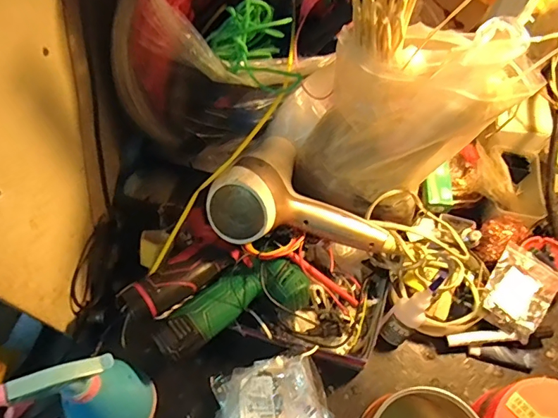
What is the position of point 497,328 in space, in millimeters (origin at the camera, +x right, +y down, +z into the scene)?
(282, 154, 575)

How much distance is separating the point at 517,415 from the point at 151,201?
537 mm

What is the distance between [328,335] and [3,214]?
364 mm

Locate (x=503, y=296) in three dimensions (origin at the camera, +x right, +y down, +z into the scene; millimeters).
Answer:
(291, 113, 579)

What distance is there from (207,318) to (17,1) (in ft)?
1.137

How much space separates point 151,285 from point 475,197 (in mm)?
452

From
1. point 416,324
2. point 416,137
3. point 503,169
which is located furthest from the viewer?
point 503,169

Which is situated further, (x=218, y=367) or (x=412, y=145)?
(x=218, y=367)

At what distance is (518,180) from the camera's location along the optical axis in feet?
2.184

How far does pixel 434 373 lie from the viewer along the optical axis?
57.2 centimetres

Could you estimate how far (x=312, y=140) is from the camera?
57.5 centimetres

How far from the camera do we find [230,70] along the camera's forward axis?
467mm

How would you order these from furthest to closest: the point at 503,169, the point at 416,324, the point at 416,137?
1. the point at 503,169
2. the point at 416,324
3. the point at 416,137

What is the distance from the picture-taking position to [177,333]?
0.488m

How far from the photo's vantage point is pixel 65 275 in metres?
0.502

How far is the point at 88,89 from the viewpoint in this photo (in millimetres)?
520

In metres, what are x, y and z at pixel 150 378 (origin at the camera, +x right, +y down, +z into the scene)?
(-0.155, 0.204, 0.556)

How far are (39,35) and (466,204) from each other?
22.27 inches

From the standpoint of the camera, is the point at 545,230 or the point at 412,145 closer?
the point at 412,145

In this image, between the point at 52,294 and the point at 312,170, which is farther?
the point at 312,170

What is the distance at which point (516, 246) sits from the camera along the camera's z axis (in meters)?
0.605

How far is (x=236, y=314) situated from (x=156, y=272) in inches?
3.93

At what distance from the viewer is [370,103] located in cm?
46.8
